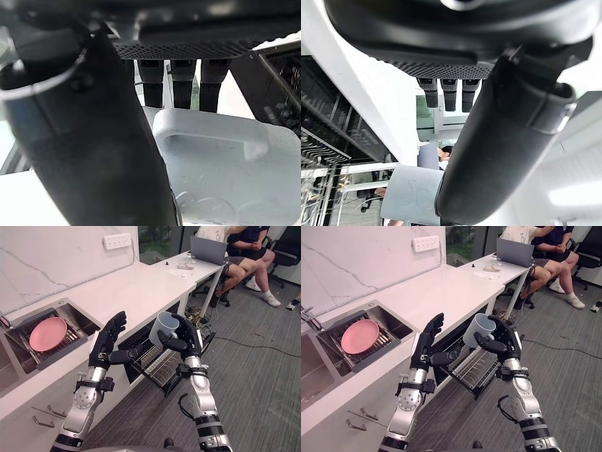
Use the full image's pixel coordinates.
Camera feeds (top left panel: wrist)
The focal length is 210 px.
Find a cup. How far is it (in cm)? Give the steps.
Pixel: (235, 171)
Endpoints: (224, 224), (234, 115)
Size in pixels = sqrt((234 - 224)**2 + (224 - 115)**2) = 109 px
Actual size ~ 5.8 cm
Distance from the camera = focal length * actual size / size in pixels = 210 * 5.8 / 109 = 11.2 cm
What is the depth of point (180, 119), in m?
0.10
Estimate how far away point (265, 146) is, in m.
0.11
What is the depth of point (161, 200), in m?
0.07
